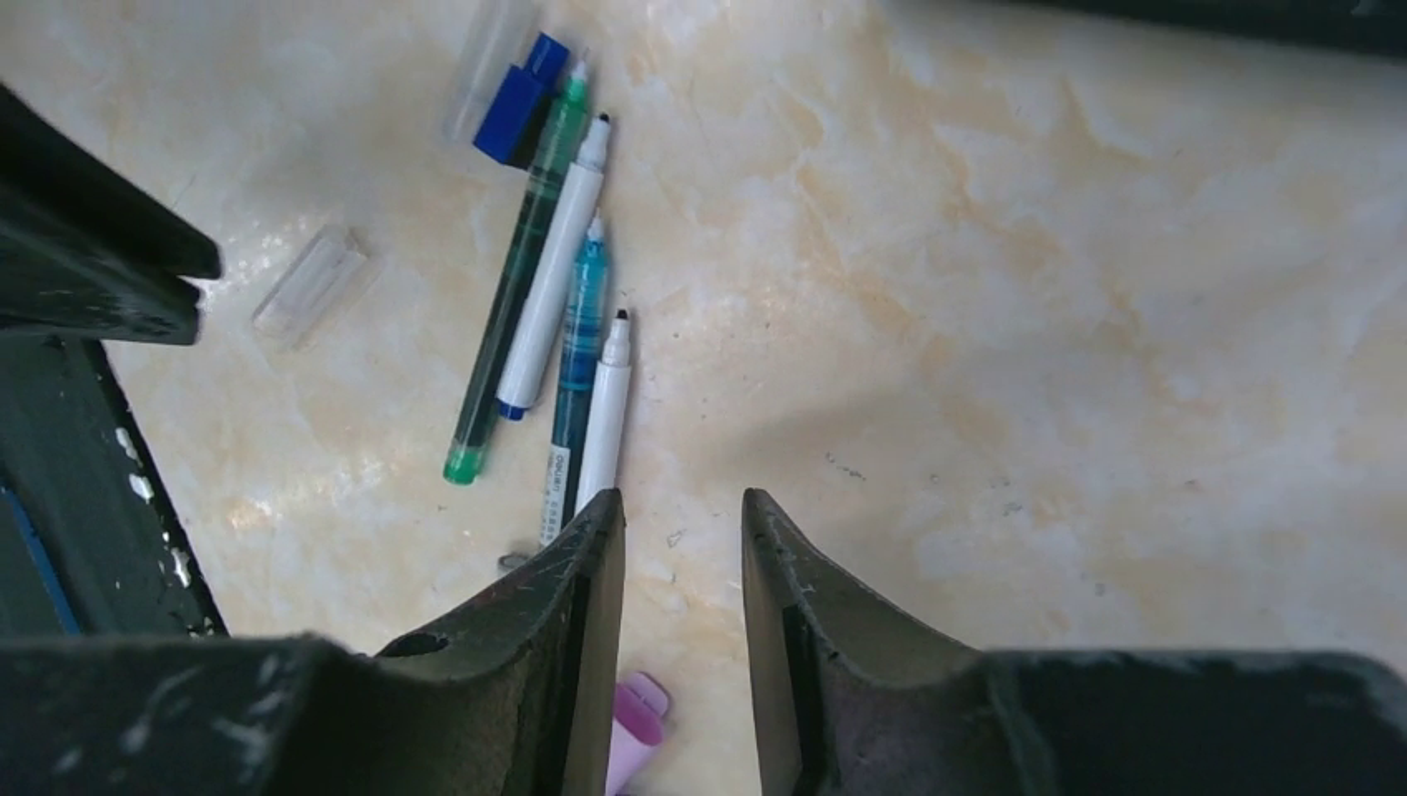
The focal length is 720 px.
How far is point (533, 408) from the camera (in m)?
0.21
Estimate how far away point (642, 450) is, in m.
0.20
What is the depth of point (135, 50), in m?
0.23
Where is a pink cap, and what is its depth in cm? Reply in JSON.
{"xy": [642, 697], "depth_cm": 20.8}
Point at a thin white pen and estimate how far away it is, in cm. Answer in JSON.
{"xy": [613, 372], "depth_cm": 19.0}
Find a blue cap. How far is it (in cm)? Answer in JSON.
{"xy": [515, 116], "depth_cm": 18.0}
